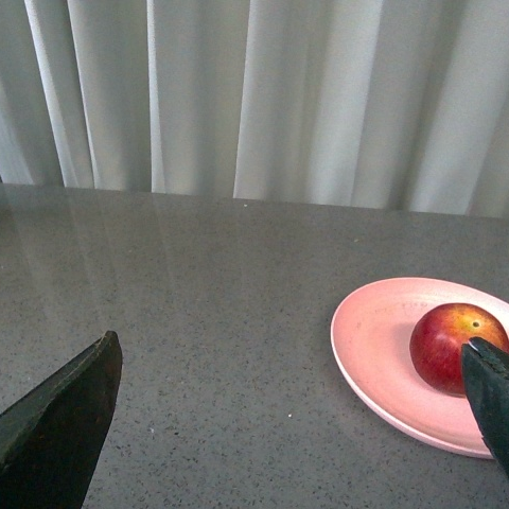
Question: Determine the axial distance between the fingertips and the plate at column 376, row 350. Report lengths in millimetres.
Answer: 249 millimetres

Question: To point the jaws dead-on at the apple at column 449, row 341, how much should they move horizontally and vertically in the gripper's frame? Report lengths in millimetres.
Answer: 162 millimetres to the right, 169 millimetres down

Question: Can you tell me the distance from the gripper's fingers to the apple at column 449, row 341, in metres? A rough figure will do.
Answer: 0.31 metres

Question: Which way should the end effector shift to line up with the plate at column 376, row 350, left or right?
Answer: right

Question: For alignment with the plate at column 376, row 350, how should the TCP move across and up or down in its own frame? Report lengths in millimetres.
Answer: 122 millimetres to the right, 224 millimetres down

